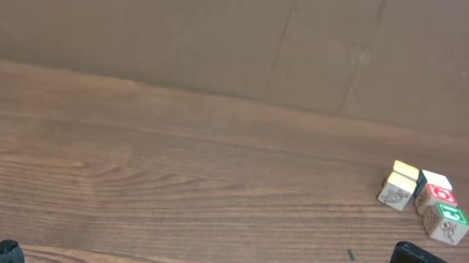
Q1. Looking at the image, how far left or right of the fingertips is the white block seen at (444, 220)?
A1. Relative to the jaws, the side-to-side position of the white block seen at (444, 220) is 26.5 centimetres to the right.

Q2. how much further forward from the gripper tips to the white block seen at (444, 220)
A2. In the gripper's forward direction, the gap from the tips to the white block seen at (444, 220) measures 22.8 centimetres.

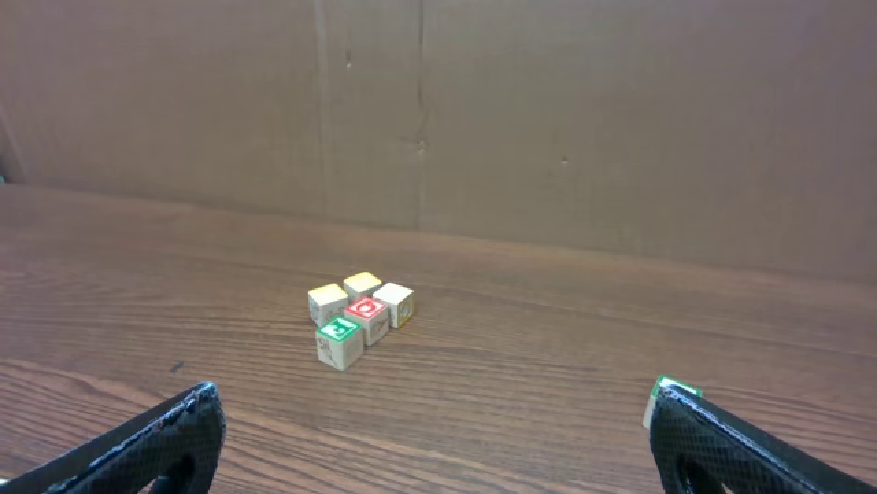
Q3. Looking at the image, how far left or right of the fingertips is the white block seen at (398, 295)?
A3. Relative to the jaws, the side-to-side position of the white block seen at (398, 295) is 3.8 centimetres to the left.

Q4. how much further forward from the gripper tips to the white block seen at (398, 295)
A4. In the gripper's forward direction, the gap from the tips to the white block seen at (398, 295) measures 30.1 centimetres.

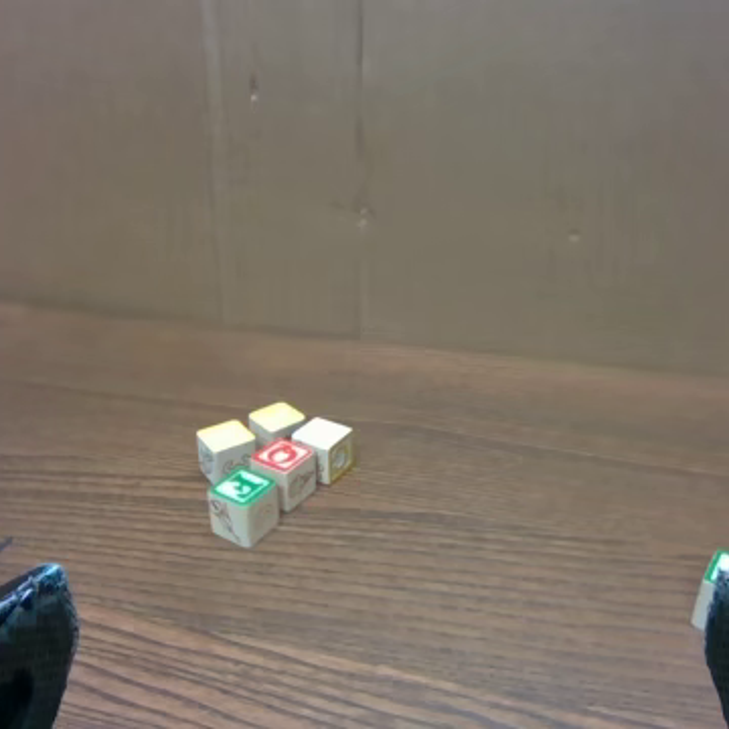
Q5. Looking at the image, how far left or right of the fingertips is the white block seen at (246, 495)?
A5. Relative to the jaws, the side-to-side position of the white block seen at (246, 495) is 8.2 centimetres to the left.

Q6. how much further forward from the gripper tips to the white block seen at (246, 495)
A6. In the gripper's forward direction, the gap from the tips to the white block seen at (246, 495) measures 23.7 centimetres.

